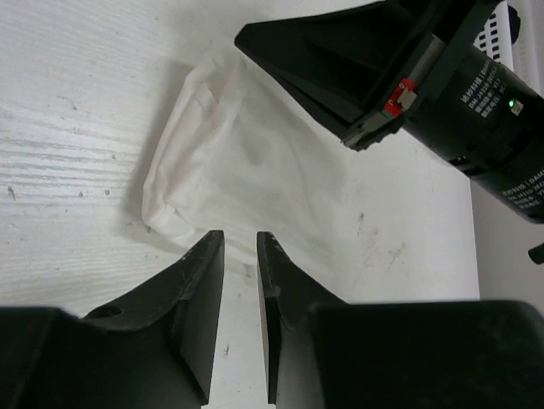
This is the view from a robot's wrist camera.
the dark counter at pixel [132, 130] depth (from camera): not found
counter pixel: [40, 102]
